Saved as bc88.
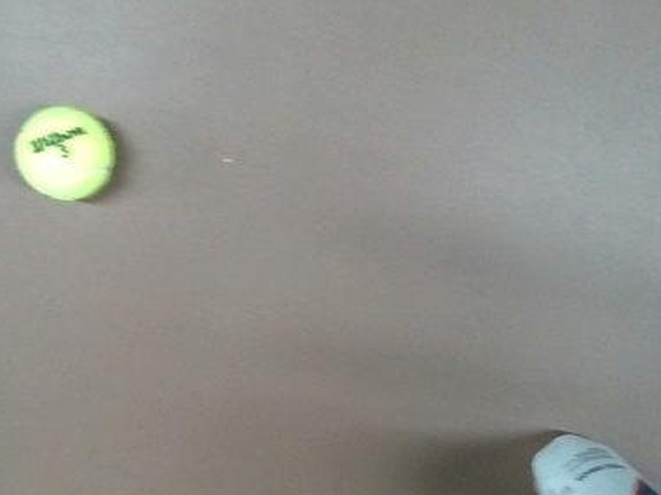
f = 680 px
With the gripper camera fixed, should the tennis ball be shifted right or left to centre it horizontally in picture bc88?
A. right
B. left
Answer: A
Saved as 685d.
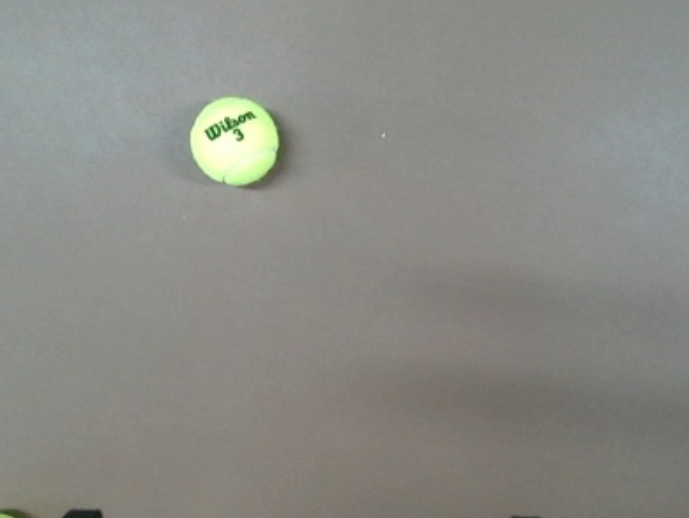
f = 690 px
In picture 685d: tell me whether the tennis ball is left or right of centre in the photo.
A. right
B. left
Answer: B
